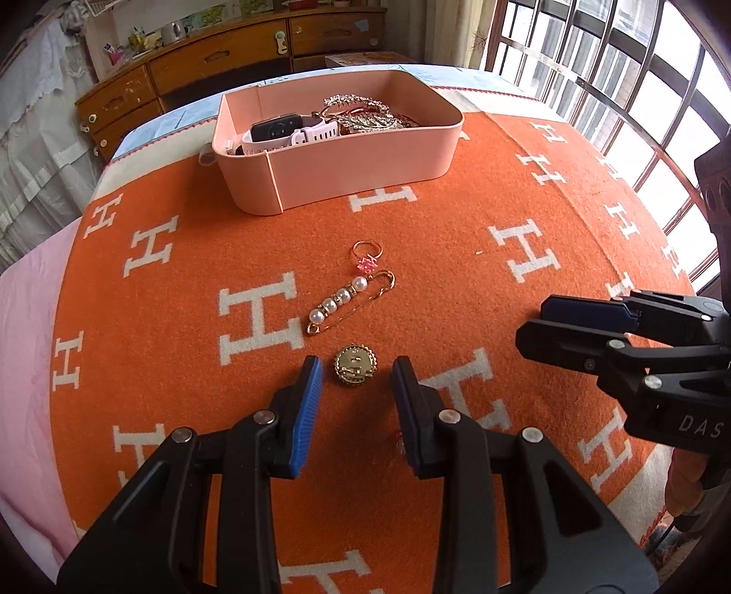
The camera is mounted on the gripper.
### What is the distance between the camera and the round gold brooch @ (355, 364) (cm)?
12.5 cm

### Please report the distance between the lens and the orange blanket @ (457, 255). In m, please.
0.160 m

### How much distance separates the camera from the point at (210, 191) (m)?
0.189 m

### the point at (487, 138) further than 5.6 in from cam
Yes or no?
Yes

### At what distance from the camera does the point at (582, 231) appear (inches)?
6.9 in

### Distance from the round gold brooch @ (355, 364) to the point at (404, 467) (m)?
0.054 m

